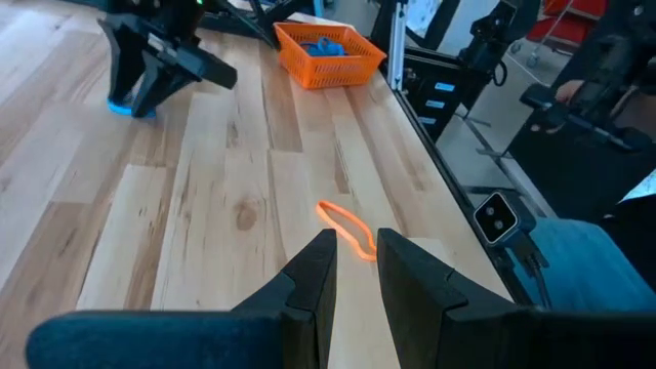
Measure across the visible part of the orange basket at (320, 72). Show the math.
Actual size ~ 16.0 cm
Opposite edges: (280, 54), (381, 60)
Apparent size = sqrt((381 - 280)**2 + (60 - 54)**2) = 101 px
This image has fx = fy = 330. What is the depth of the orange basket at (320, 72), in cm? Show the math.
Depth = focal length * actual size / apparent size = 330 * 16.0 / 101 = 52.3 cm
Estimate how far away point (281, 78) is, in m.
0.501
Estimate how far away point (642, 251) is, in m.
0.499
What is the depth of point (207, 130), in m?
0.371
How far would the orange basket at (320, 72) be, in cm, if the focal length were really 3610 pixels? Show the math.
Depth = focal length * actual size / apparent size = 3610 * 16.0 / 101 = 571.9 cm
